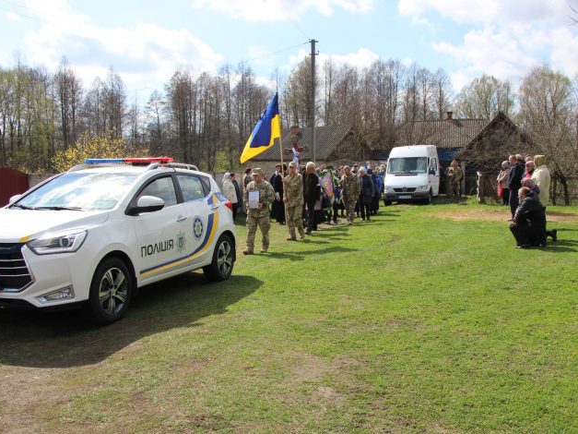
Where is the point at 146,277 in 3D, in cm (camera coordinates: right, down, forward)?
(-179, 76, 683)

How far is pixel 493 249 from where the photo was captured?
35.3ft

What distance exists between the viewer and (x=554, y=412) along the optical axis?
3.81 m

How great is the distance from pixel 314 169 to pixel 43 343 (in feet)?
33.2

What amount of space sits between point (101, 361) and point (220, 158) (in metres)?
60.6

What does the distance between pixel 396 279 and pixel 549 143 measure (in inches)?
695

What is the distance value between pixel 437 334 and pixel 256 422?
2.48 metres

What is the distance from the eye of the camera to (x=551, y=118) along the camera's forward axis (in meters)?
27.9

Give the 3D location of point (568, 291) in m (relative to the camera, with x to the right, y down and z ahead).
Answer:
(3.65, 0.97, 7.07)

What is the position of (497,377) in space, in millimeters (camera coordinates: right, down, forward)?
(1703, 1307, 4428)

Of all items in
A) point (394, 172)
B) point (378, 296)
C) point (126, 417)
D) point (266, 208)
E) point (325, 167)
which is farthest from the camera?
point (394, 172)

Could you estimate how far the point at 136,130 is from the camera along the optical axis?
6201 cm

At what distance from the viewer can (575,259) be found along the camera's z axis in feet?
31.0

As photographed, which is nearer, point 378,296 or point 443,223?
point 378,296

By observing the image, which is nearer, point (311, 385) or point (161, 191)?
point (311, 385)

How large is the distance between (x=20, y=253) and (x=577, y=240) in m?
11.0

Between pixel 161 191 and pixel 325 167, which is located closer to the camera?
pixel 161 191

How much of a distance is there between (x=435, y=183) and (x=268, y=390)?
2347 cm

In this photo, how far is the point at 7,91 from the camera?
5515 centimetres

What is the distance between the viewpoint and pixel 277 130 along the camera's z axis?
48.4 feet

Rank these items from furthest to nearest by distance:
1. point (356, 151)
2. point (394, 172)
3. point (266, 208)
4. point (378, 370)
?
point (356, 151), point (394, 172), point (266, 208), point (378, 370)

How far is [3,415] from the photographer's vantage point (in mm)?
4000

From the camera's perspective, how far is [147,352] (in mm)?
5280
